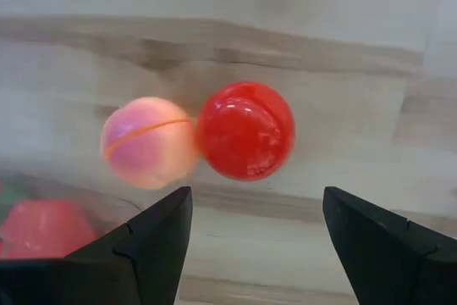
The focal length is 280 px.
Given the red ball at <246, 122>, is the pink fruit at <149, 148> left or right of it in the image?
left
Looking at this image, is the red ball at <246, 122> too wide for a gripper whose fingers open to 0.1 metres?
no
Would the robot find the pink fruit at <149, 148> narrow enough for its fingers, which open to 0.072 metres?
yes
